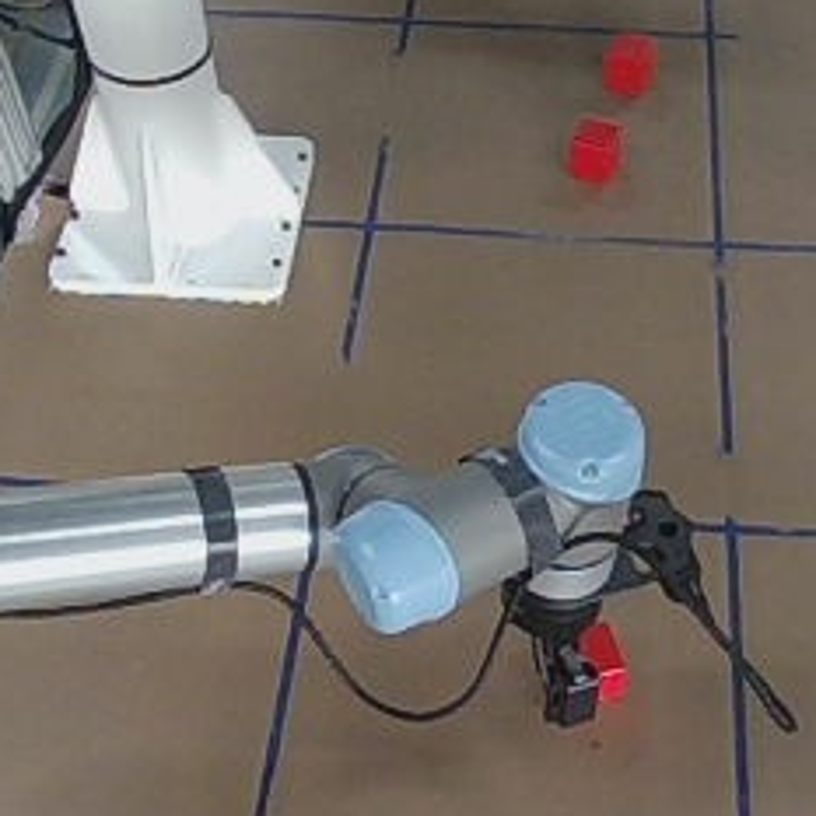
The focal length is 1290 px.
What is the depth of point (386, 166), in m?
1.550
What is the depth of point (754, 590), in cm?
120.0
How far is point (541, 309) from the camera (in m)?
1.406
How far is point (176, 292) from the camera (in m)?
1.408
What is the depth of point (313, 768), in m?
1.094
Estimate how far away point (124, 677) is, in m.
1.149
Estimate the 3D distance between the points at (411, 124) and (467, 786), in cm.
88.1
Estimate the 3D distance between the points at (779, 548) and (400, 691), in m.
0.385
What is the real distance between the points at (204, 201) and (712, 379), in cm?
58.3
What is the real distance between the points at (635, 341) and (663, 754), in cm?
49.1
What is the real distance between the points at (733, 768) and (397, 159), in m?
0.862
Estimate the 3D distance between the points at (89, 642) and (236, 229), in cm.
53.2
